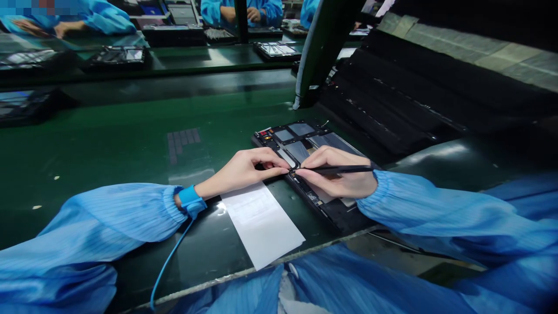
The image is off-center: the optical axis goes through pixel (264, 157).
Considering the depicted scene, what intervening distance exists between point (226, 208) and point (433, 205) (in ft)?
0.81

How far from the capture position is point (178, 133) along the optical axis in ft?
0.96

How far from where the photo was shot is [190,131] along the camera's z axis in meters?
0.30

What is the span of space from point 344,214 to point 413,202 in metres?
0.07

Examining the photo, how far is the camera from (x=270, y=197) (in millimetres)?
211

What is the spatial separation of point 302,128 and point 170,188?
0.863 feet

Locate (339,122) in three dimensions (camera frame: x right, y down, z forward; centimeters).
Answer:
(17.3, -10.6, 31.2)

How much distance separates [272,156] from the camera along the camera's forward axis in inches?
7.91

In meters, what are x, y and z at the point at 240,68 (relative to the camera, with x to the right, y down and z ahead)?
(-0.112, -0.557, 0.638)

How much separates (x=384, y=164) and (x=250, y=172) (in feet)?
0.90

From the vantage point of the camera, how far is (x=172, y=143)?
0.28 metres

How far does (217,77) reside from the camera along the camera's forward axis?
85.8 cm

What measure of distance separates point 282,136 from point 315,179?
0.451 feet

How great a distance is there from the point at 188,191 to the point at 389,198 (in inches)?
9.57

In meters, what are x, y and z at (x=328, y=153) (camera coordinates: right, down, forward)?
(0.069, -0.006, 0.146)

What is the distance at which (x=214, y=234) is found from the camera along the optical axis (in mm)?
184

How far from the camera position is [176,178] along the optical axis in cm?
23.2

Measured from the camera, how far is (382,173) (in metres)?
0.18
